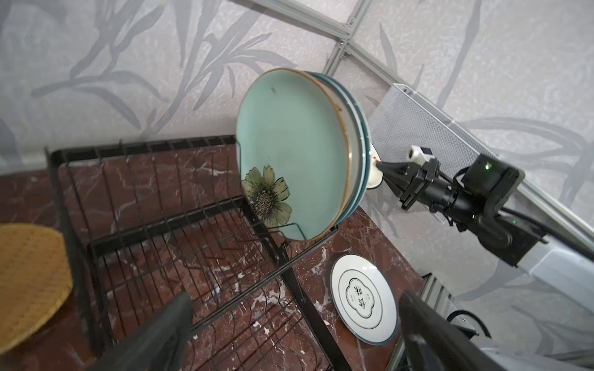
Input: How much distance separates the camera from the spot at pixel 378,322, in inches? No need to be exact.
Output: Roughly 20in
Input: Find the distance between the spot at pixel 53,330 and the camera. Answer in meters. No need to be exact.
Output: Roughly 0.29m
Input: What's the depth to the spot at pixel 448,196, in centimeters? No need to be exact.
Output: Roughly 40cm
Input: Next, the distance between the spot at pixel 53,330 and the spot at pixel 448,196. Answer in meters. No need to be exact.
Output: Roughly 0.67m
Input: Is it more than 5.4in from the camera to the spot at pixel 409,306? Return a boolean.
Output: False
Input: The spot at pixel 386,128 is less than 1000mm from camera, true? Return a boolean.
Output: True
